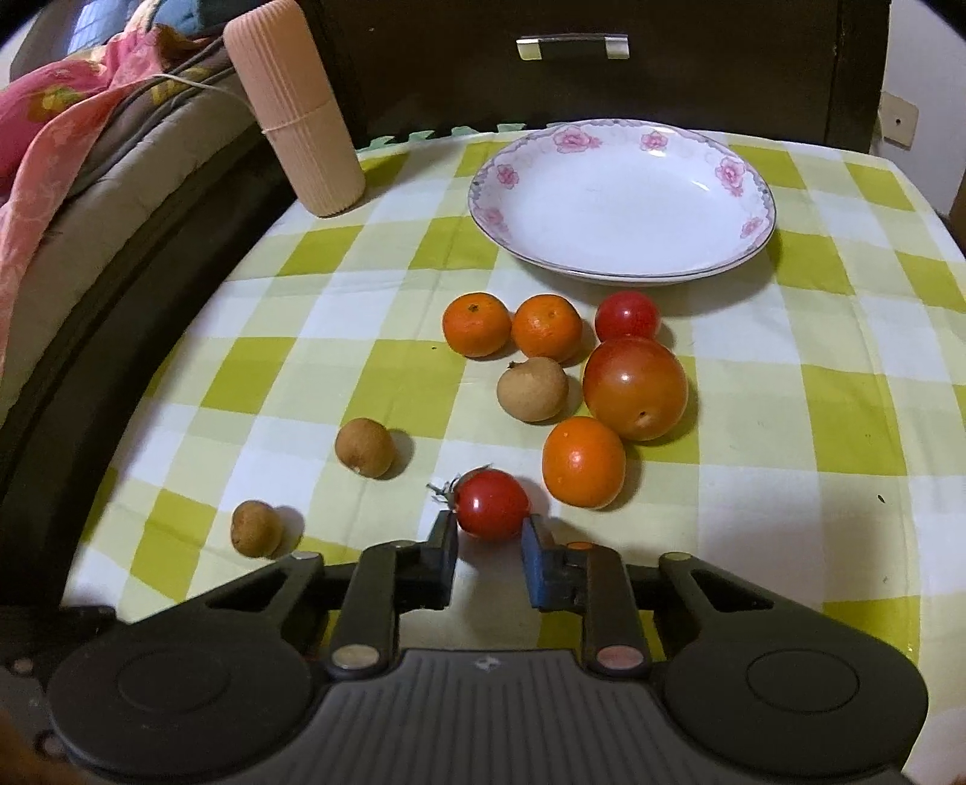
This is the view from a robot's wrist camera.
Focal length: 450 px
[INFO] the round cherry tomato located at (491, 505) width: 2.5 centimetres
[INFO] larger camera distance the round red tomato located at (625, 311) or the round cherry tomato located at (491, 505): the round red tomato
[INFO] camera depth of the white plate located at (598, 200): 25.8 centimetres
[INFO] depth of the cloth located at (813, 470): 15.3 centimetres
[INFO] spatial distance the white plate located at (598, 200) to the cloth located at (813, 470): 20.4 centimetres
